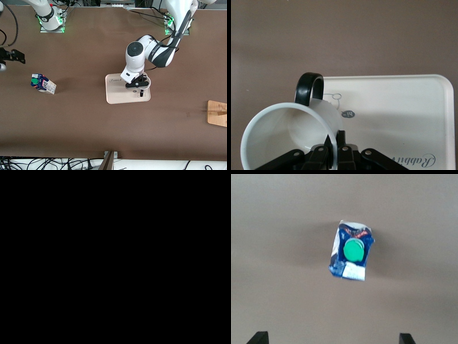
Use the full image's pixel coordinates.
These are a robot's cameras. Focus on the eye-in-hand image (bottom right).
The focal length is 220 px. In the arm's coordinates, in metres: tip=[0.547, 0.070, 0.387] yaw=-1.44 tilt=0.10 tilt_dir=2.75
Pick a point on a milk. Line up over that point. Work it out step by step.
Milk: pixel (350, 249)
Where the gripper would land: (348, 270)
Offset right in the picture ≈ 0.003 m
Offset up in the picture ≈ 0.033 m
Picture right, in the arm's axes = (cos(yaw), sin(yaw)) = (cos(-1.44), sin(-1.44)) = (0.130, -0.991)
Picture up, in the arm's axes = (-sin(yaw), cos(yaw)) = (0.991, 0.130)
Move = offset right × picture right + offset up × picture up = 0.003 × (0.130, -0.991) + 0.033 × (0.991, 0.130) = (0.033, 0.001) m
Target = tip + move = (0.547, 0.070) + (0.033, 0.001) = (0.580, 0.071) m
Length of the move = √(0.033² + 0.001²) = 0.033 m
Already lined up (within 0.02 m)? 0.033 ≥ 0.02, so no
